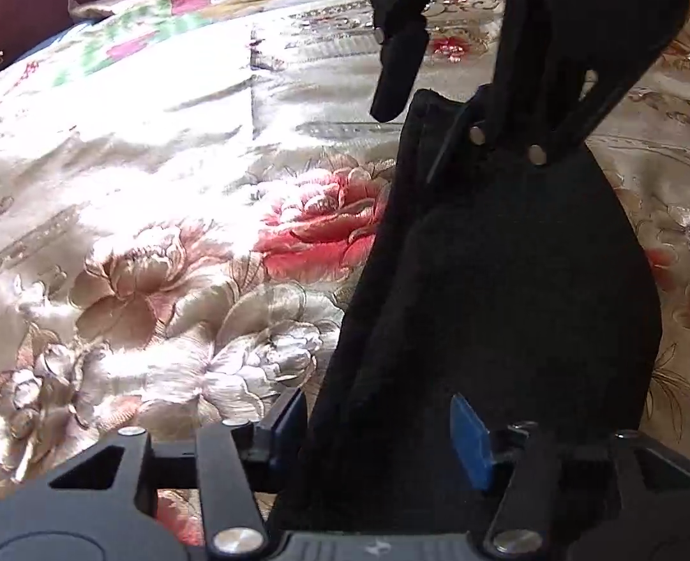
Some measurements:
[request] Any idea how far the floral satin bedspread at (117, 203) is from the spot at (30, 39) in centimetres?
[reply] 177.1
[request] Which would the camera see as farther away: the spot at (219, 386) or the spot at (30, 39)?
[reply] spot at (30, 39)
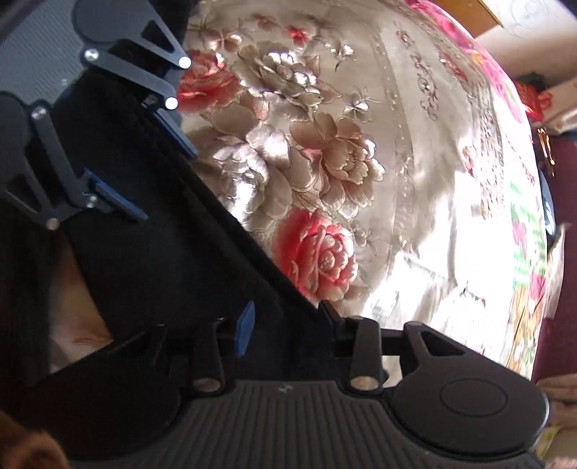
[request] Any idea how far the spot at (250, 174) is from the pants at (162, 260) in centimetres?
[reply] 11.2
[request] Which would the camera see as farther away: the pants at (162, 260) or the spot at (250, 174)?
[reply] spot at (250, 174)
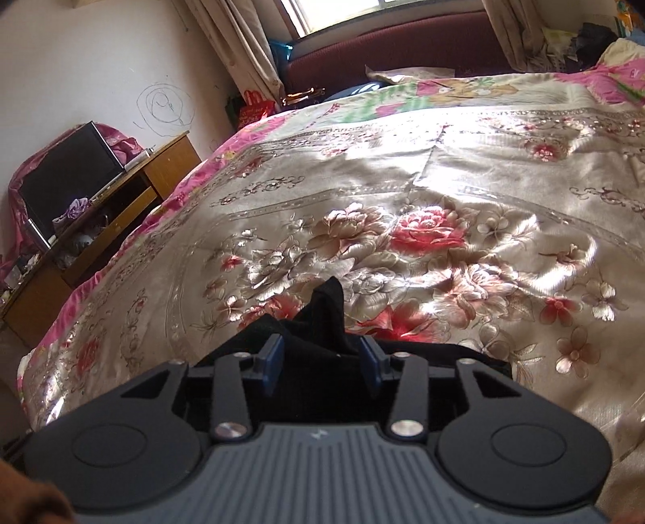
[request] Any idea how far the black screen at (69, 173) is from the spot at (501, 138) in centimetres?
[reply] 183.6
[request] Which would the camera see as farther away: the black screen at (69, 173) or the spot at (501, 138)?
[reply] black screen at (69, 173)
